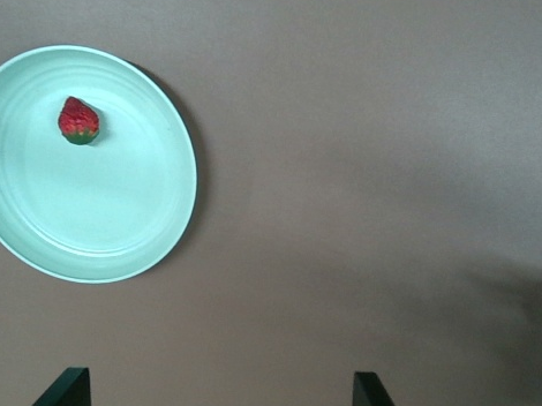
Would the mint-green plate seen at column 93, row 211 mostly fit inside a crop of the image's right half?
no

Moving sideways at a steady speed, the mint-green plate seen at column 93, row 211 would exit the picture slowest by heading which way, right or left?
right

